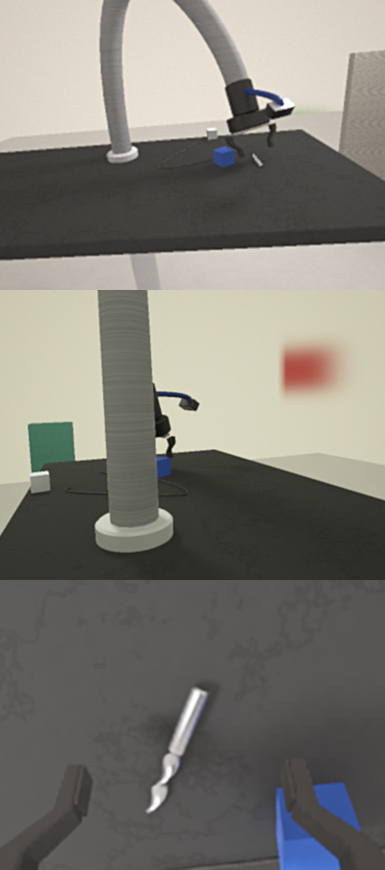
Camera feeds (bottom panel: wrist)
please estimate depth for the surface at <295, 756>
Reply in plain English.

I'd say 16.7 cm.

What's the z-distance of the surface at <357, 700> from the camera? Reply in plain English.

It's about 14.8 cm away.

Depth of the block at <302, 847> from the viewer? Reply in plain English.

About 14.8 cm.

